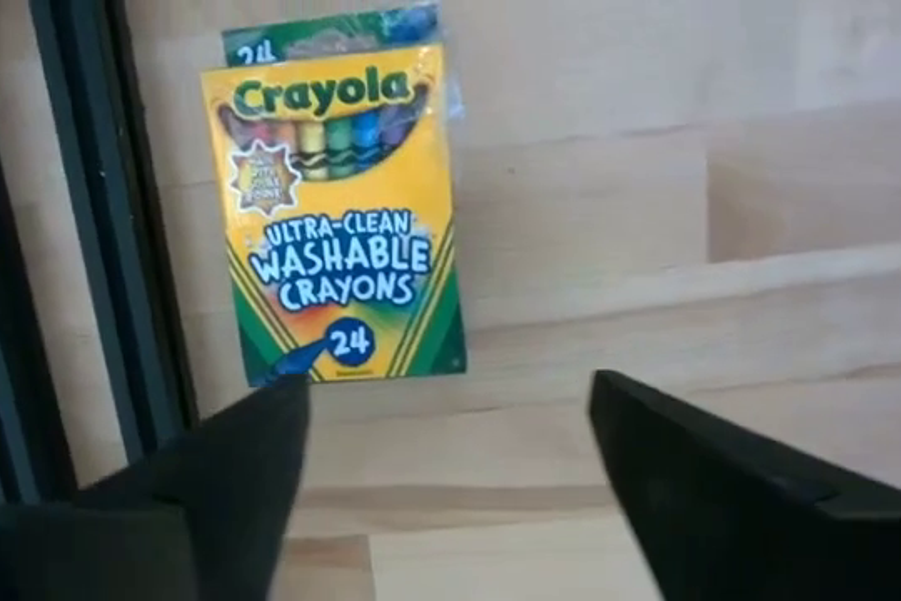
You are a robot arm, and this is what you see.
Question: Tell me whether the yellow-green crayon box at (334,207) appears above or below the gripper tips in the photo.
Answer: Above.

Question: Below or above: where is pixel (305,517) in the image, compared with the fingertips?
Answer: Below.

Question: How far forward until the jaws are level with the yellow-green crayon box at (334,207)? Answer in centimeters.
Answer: About 6.6 cm.

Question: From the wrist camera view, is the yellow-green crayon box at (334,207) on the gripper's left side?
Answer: Yes.

